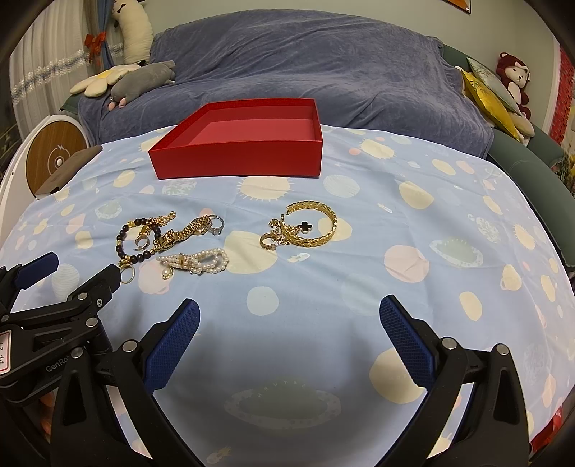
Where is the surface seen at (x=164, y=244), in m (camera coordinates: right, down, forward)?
(-0.121, 0.011, 0.194)

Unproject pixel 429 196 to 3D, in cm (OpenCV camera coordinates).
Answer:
(18.2, -4.7, 23.8)

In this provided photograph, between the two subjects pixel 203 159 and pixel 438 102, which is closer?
pixel 203 159

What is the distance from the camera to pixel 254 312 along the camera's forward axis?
0.158m

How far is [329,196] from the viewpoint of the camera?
0.254 meters

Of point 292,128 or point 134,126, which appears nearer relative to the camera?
point 292,128

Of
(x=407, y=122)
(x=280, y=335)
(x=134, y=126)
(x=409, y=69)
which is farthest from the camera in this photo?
(x=409, y=69)

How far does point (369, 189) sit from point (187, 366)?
27.1 cm

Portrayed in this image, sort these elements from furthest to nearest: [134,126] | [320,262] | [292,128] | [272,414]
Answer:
[134,126] > [292,128] > [320,262] > [272,414]

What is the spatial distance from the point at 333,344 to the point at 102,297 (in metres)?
0.155

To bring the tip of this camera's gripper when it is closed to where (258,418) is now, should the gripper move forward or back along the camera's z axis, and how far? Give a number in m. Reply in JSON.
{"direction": "back", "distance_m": 0.026}

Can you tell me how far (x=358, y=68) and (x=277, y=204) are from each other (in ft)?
3.759

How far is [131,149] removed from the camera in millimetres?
372

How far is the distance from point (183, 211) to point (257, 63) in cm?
112.2

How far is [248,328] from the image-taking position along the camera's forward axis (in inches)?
5.85

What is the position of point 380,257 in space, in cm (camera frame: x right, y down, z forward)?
(8.6, 2.3, 19.3)

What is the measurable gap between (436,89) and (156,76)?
1585 millimetres

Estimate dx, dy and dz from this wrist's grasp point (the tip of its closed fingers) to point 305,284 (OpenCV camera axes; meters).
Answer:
(0.013, 0.005, 0.045)

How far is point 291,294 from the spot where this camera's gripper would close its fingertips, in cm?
4.1

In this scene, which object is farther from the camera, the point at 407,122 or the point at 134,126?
the point at 134,126

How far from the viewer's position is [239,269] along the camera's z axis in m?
0.183

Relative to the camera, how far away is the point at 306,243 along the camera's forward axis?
205 millimetres

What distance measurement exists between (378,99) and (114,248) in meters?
0.951

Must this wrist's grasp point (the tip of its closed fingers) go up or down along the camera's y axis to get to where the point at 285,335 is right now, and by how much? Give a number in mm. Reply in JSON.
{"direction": "down", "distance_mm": 36}

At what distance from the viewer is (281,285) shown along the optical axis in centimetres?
17.4

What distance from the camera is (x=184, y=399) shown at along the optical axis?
10.6cm

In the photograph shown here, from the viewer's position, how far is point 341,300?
165 mm
